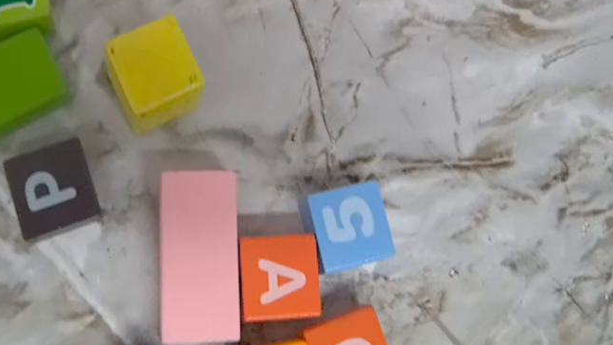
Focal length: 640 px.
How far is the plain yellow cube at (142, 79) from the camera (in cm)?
23.1
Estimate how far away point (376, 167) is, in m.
0.27
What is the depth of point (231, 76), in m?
0.27
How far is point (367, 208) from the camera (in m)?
0.25
